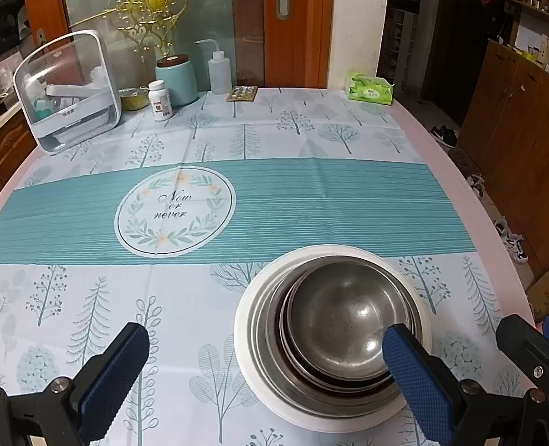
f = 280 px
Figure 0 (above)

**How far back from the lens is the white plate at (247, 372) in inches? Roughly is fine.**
Roughly 10 inches from the viewpoint.

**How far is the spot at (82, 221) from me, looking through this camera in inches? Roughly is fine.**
It's roughly 16 inches from the lens.

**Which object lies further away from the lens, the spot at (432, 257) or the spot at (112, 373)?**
The spot at (432, 257) is further away.

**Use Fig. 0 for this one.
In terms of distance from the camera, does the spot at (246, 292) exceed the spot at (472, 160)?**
no

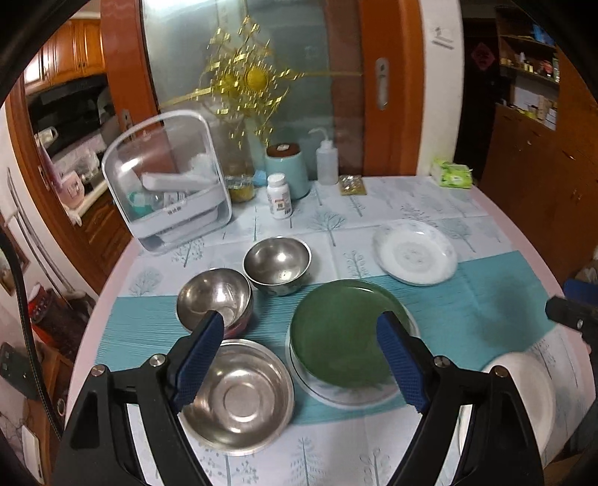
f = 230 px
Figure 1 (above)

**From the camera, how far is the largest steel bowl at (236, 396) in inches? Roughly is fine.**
Looks like 10 inches.

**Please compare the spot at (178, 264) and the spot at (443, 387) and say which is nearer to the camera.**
The spot at (443, 387) is nearer.

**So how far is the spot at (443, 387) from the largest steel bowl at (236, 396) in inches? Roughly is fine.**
Around 11 inches, point to point.

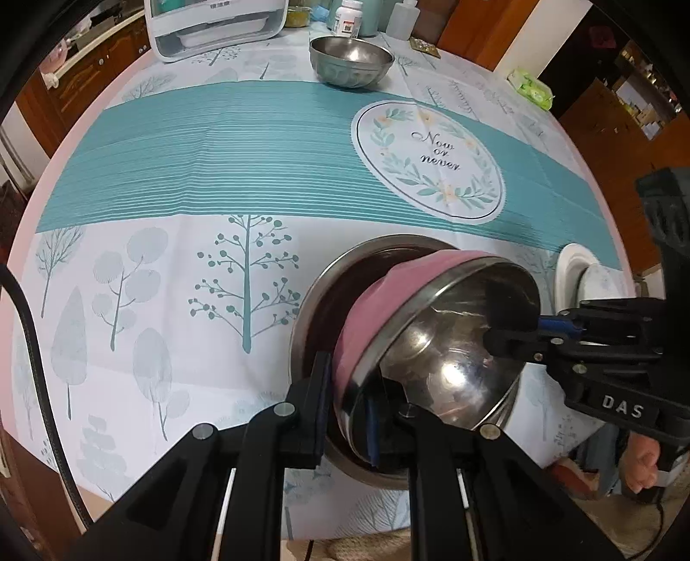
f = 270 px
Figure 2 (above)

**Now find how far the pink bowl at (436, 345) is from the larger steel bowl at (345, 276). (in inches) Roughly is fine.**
Just about 3 inches.

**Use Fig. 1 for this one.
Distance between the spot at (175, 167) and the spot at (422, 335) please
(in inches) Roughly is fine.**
Roughly 23 inches in a straight line.

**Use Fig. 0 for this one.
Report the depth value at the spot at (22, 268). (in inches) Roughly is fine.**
Roughly 13 inches from the viewpoint.

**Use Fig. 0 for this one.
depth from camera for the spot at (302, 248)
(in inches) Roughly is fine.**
Roughly 14 inches from the viewpoint.

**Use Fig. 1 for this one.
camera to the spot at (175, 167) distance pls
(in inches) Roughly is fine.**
I'd estimate 17 inches.

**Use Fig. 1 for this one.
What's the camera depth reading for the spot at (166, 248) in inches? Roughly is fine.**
Close to 19 inches.

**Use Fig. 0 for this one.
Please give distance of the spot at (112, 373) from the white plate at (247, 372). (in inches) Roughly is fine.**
roughly 8 inches

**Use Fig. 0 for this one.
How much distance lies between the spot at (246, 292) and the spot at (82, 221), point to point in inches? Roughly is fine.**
Somewhere around 13 inches.

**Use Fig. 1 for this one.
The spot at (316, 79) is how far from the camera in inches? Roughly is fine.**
20 inches.

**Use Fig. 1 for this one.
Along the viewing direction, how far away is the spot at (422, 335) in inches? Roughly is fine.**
The depth is 12 inches.

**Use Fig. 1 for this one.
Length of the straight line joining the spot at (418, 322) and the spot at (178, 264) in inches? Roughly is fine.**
Best guess: 19 inches.

